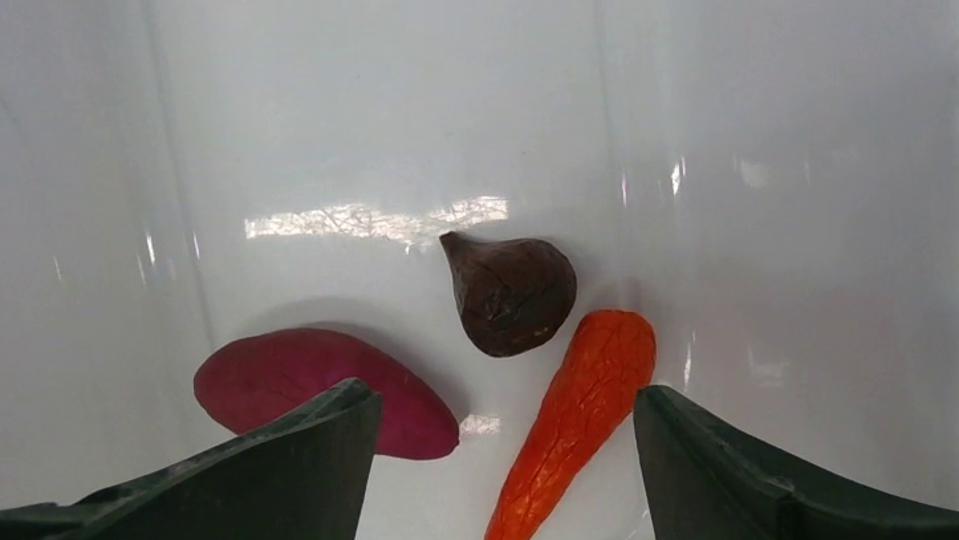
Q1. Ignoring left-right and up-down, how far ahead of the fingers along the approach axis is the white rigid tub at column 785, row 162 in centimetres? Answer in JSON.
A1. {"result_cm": 12.4}

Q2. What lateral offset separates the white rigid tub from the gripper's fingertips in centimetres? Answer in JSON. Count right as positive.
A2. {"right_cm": 11.8}

